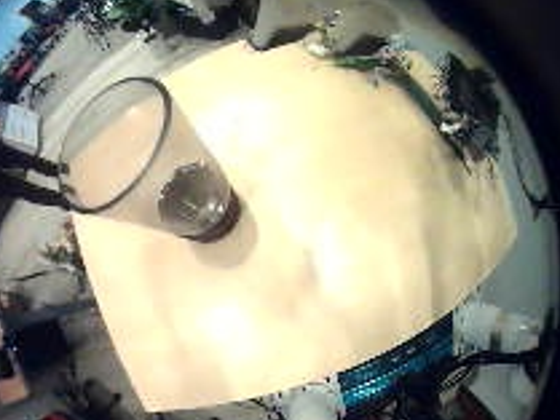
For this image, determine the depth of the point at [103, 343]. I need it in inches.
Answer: 32.3 inches
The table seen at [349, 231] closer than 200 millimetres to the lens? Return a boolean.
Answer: false
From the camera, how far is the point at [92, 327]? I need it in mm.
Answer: 843 millimetres
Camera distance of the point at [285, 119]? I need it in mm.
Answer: 415 millimetres
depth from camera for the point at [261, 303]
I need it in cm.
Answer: 32.5 centimetres
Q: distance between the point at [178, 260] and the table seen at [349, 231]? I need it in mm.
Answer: 316 millimetres
